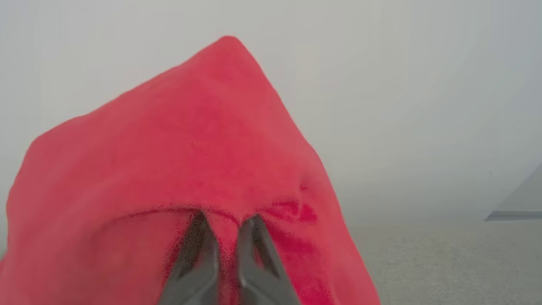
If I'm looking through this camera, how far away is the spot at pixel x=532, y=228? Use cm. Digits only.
61.7

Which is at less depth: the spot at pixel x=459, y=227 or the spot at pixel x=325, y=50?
spot at pixel x=325, y=50

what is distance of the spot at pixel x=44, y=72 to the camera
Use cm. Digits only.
41.7

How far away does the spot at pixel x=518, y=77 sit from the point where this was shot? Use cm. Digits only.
58.0

